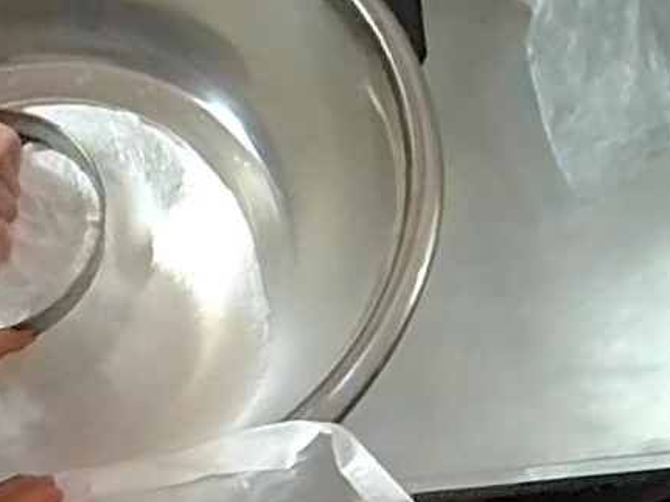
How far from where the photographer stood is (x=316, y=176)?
0.808m

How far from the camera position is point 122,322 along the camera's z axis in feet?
2.411

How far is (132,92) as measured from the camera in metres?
0.952

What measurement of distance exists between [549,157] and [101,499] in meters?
0.666

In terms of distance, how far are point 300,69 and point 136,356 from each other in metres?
0.289

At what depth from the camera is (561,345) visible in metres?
0.886

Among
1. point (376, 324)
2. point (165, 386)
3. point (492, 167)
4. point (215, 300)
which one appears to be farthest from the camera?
point (492, 167)

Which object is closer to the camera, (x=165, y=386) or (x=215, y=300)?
(x=165, y=386)

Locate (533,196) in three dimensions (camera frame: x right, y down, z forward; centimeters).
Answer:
(20.9, -5.8, 99.2)

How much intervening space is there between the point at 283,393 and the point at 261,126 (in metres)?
0.264

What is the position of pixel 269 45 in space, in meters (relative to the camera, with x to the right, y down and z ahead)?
(-0.061, -0.185, 0.798)

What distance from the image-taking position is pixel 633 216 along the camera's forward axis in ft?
3.223

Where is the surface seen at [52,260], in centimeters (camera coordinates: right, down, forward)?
(-22.2, 0.7, 66.6)

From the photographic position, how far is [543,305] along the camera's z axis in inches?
35.38

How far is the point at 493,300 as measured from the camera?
35.54 inches

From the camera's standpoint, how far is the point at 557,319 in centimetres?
89.4

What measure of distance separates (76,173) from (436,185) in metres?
0.286

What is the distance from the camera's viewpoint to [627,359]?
897 mm

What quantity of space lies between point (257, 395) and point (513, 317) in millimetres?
275

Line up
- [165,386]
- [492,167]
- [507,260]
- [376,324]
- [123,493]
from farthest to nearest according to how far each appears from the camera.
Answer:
[492,167]
[507,260]
[165,386]
[376,324]
[123,493]

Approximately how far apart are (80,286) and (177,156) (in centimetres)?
31.0

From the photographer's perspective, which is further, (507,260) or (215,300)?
(507,260)

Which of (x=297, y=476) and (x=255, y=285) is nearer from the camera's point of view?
(x=297, y=476)
